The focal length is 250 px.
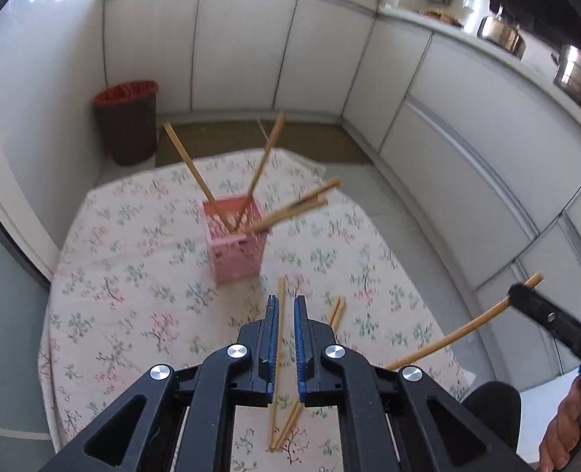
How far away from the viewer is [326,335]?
0.092 m

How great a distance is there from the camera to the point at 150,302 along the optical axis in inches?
11.80

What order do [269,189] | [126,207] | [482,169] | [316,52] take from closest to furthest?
1. [126,207]
2. [269,189]
3. [482,169]
4. [316,52]

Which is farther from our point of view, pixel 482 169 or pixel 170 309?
pixel 482 169

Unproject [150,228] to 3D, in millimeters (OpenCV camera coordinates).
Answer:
(-236, -14, 372)

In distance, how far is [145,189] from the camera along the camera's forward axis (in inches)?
16.40

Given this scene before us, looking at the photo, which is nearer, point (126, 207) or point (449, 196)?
point (126, 207)

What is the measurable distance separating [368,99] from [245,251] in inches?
43.31

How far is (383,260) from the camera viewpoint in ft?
1.425

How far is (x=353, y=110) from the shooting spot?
1.174 metres

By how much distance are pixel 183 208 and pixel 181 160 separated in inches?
23.62

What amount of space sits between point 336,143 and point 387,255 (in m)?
0.924

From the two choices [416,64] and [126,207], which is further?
[416,64]

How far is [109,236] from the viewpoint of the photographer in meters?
0.345

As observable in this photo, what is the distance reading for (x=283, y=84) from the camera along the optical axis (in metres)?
1.043

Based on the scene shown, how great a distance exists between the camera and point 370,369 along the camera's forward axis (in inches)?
2.77

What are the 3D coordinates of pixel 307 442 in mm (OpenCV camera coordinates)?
(22, 256, 228)

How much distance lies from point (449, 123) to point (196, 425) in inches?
37.84

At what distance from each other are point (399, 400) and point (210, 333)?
285mm

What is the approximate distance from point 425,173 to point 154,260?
0.920m

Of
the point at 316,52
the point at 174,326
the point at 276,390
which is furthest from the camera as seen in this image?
the point at 316,52

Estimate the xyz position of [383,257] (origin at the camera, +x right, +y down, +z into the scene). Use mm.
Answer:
(173, 40, 439)

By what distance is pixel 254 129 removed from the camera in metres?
1.125
